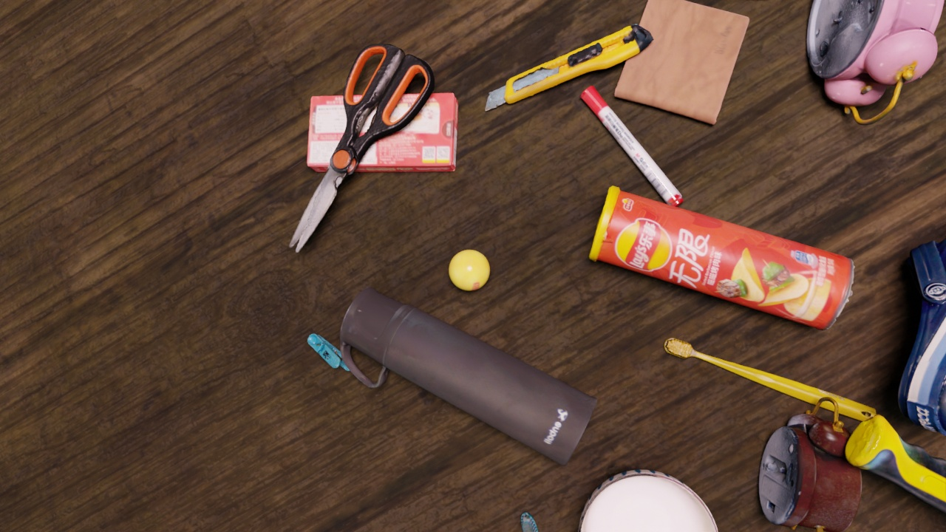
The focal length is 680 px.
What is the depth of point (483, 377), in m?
0.607
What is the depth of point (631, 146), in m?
0.652
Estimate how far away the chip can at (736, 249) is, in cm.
61.1
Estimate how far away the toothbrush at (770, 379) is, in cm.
61.8
